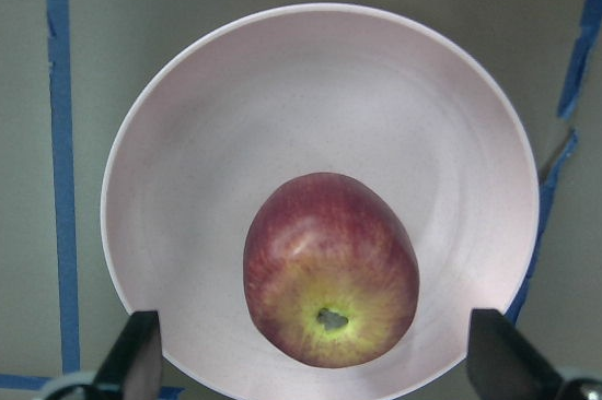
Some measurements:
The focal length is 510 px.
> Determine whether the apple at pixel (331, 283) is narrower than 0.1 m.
Yes
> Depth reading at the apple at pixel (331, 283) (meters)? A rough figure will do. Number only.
0.18
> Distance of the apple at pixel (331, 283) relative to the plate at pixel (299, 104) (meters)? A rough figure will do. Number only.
0.09
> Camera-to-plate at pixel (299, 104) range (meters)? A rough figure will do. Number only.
0.23
